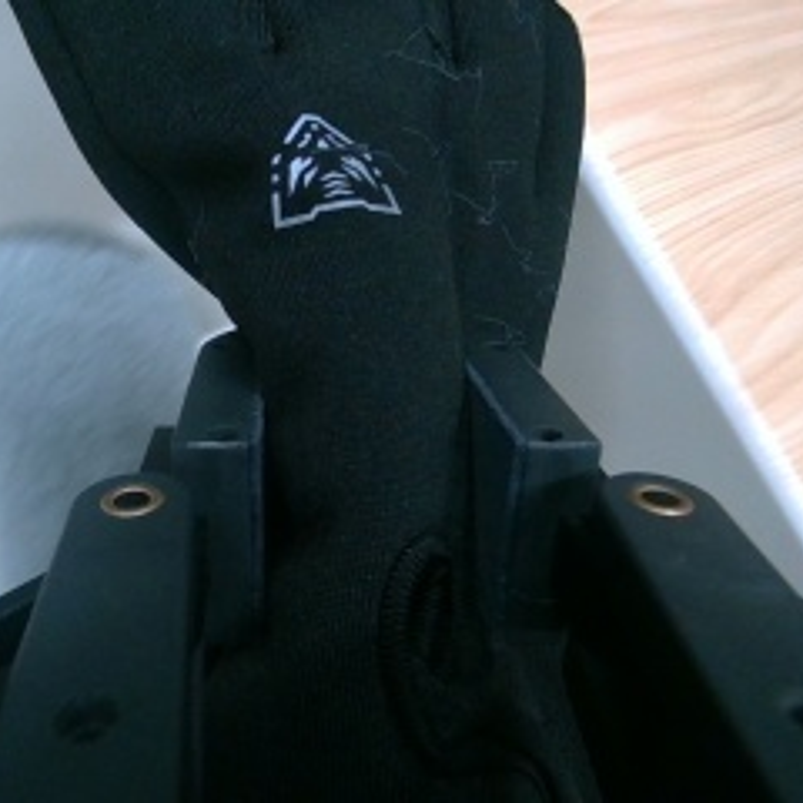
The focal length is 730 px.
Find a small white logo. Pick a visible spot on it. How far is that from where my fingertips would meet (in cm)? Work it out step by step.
Where the fingertips would meet: at (369, 414), depth ≈ 11.2 cm
Small white logo: at (326, 175), depth ≈ 9.7 cm
Ahead = object depth − fingertip depth = 9.7 − 11.2 = -1.5 cm
Right of the fingertips ≈ -0.7 cm
Down from the fingertips ≈ -3.2 cm
Straight-line distance = √(ahead² + right² + down²) = √((-1.5)² + (-0.7)² + (-3.2)²) = 3.6 cm
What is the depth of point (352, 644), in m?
0.082
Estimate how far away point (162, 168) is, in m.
0.101
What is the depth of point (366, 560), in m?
0.085
